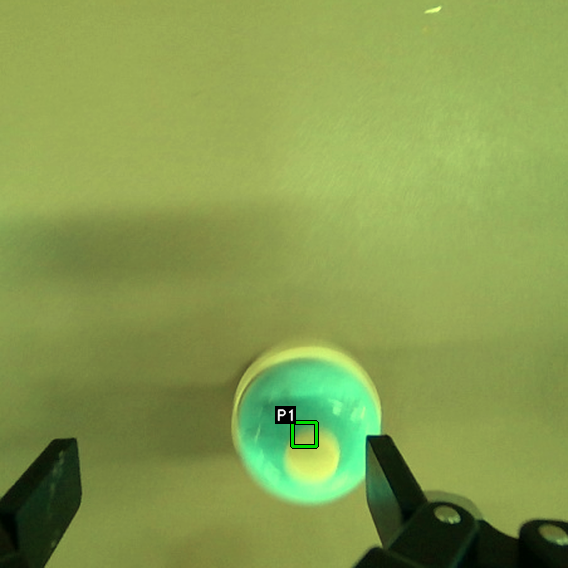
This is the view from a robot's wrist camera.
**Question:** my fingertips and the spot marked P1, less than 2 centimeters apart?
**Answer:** nope

